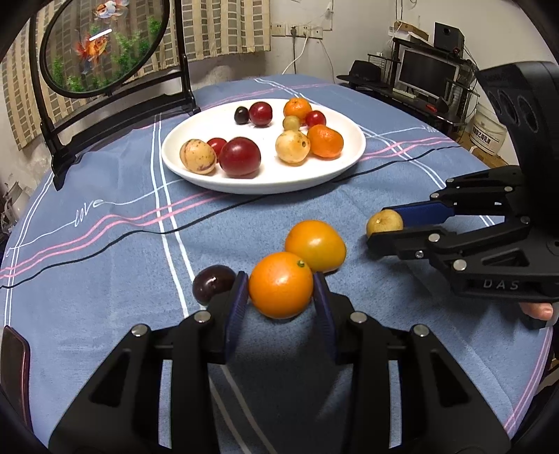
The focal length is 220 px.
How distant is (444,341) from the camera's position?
10.1cm

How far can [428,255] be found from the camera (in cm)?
9.8

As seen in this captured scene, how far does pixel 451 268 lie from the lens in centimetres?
7.6

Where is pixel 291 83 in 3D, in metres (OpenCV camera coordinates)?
(0.032, -0.372, 0.491)

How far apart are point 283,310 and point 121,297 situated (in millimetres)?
131

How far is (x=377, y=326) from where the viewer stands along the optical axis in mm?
68

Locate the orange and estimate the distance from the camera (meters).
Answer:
[281,284], 0.107 meters

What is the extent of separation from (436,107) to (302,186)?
1084 millimetres

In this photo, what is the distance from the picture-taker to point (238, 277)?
11.2cm

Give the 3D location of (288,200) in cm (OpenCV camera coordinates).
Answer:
(0.8, -1.9, 19.6)

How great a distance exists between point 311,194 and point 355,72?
1.235 meters

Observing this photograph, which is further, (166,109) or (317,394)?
(166,109)

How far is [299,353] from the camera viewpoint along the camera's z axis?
111mm

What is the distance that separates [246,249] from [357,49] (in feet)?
5.136

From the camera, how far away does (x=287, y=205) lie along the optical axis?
19.3 cm

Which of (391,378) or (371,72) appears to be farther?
(371,72)

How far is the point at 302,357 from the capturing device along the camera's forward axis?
10.9 cm

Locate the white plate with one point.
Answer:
(349, 159)

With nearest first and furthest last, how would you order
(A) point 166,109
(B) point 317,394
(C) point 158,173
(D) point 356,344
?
(D) point 356,344 < (B) point 317,394 < (C) point 158,173 < (A) point 166,109
